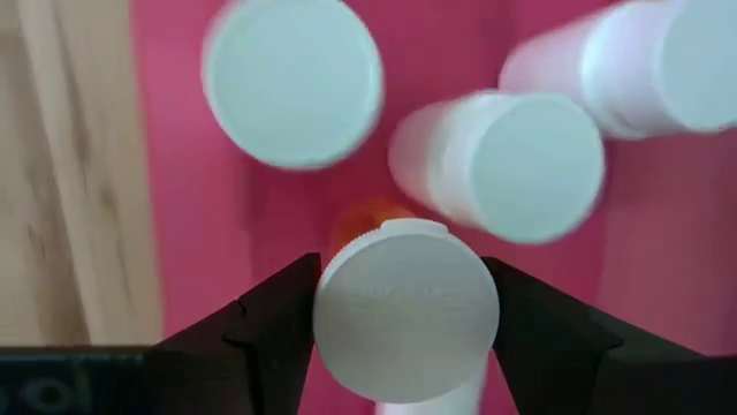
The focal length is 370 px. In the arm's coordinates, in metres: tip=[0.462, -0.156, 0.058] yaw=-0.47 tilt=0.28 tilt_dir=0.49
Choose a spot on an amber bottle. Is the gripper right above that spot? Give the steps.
Amber bottle: pixel (405, 310)
Where the gripper would land: (405, 275)
Offset right in the picture ≈ -0.007 m
Offset up in the picture ≈ 0.000 m
Picture right, in the arm's axes = (cos(yaw), sin(yaw)) = (cos(-0.47), sin(-0.47)) = (0.892, -0.453)
Picture up, in the arm's axes = (-sin(yaw), cos(yaw)) = (0.453, 0.892)
Move = offset right × picture right + offset up × picture up = -0.007 × (0.892, -0.453) + 0.000 × (0.453, 0.892) = (-0.006, 0.003) m
New position = tip + move = (0.462, -0.156) + (-0.006, 0.003) = (0.456, -0.153) m
Distance to move = √((-0.006)² + 0.003²) = 0.007 m
Lined up (within 0.02 m)? 0.007 < 0.02, so yes
